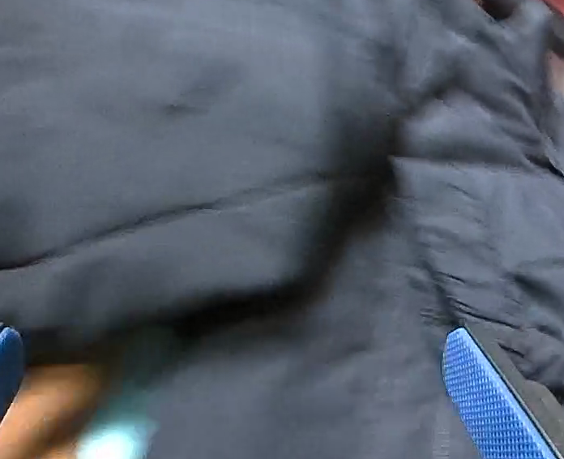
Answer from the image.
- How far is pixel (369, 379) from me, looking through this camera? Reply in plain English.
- Along the camera's viewing axis, pixel (369, 379) is 17.5 centimetres out.
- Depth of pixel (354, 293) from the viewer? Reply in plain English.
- The z-distance from the camera to pixel (354, 293) is 20.1 centimetres.
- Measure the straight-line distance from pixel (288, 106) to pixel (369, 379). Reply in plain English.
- The distance of pixel (288, 106) from pixel (369, 379) is about 10.5 centimetres.
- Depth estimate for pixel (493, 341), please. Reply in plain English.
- Relative to the camera, pixel (493, 341) sits at a depth of 10.4 centimetres.
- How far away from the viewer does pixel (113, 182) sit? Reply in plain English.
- The camera sees pixel (113, 182) at a depth of 14.4 centimetres.
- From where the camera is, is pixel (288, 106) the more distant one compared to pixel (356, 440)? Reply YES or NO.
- YES
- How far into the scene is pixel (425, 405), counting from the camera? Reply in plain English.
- Pixel (425, 405) sits 17.4 centimetres from the camera.
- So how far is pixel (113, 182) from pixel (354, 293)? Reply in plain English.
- Taking depth into account, pixel (113, 182) and pixel (354, 293) are 10.6 centimetres apart.
